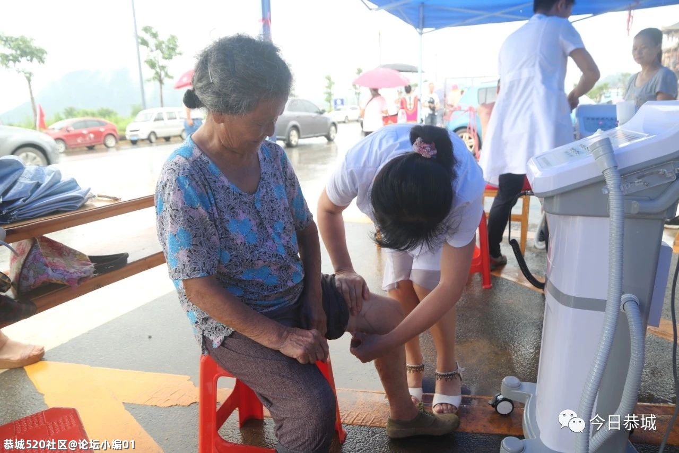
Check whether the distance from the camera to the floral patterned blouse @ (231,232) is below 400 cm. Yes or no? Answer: yes
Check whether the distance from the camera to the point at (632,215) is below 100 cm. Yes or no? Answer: no
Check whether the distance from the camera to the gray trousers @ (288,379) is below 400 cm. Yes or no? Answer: yes
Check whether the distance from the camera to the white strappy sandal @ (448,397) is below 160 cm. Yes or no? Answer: no
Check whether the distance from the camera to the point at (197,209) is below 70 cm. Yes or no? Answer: no
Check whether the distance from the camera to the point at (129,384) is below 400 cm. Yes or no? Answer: yes
